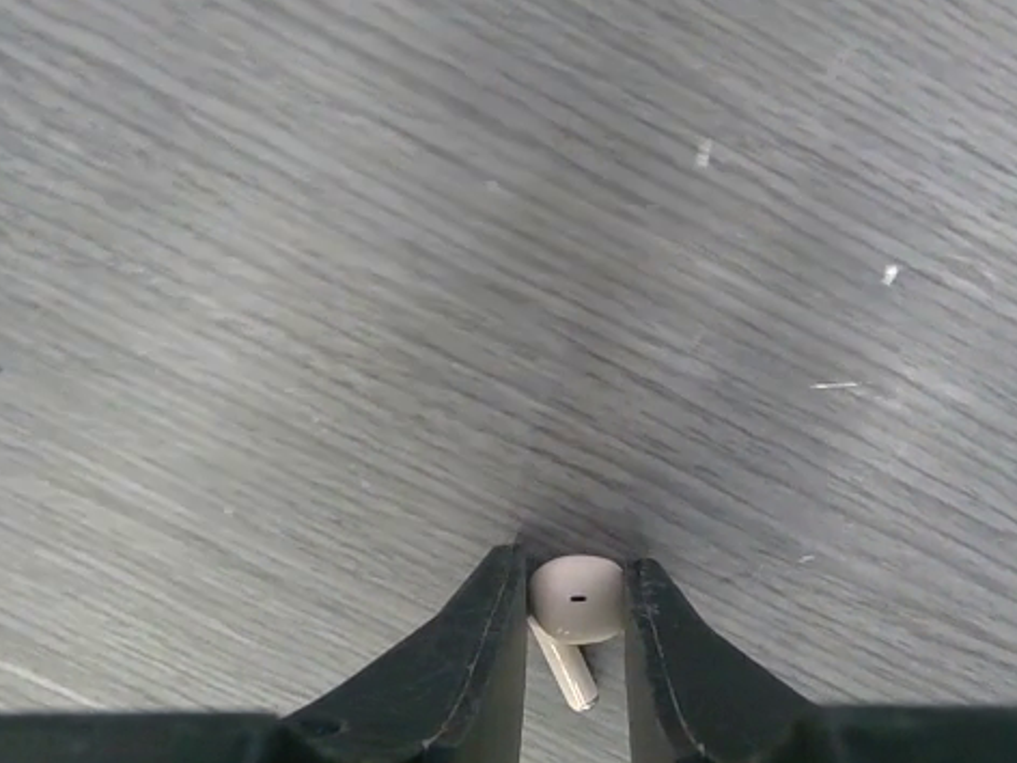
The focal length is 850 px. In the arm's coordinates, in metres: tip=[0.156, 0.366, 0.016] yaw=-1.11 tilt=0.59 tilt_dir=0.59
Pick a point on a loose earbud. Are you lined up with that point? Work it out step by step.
Loose earbud: at (578, 593)
Where the gripper would land: (573, 581)
Offset right in the image ~ 0.001 m
Offset up in the image ~ 0.000 m
Image right, in the arm's axes = (cos(yaw), sin(yaw)) = (cos(-1.11), sin(-1.11)) = (0.445, -0.896)
Image up, in the arm's axes = (-sin(yaw), cos(yaw)) = (0.896, 0.445)
Move = offset right * image right + offset up * image up = 0.001 * (0.445, -0.896) + 0.000 * (0.896, 0.445) = (0.000, -0.001) m
New position = tip + move = (0.156, 0.366) + (0.000, -0.001) = (0.156, 0.365) m
Distance to move = sqrt(0.000**2 + (-0.001)**2) = 0.001 m
Lined up (within 0.02 m)? 0.001 < 0.02, so yes
